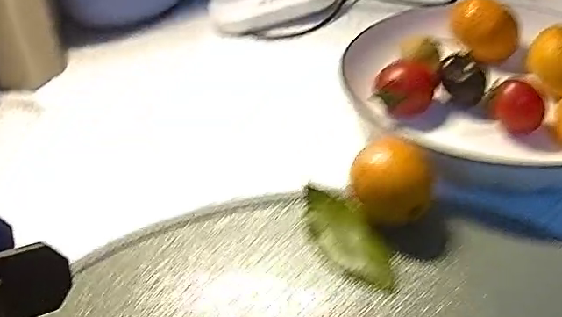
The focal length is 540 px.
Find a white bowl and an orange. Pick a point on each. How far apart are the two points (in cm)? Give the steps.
White bowl: at (489, 160), depth ≈ 20.1 cm
Orange: at (392, 176), depth ≈ 20.5 cm
Difference in the image plane ≈ 4.0 cm
Depth difference = 20.5 − 20.1 = 0.4 cm
Straight-line distance = √(difference in the image plane² + depth difference²) = √(4.0² + 0.4²) = 4.0 cm
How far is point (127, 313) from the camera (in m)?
0.21
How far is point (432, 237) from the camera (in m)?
0.21
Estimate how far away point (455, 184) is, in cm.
22.8
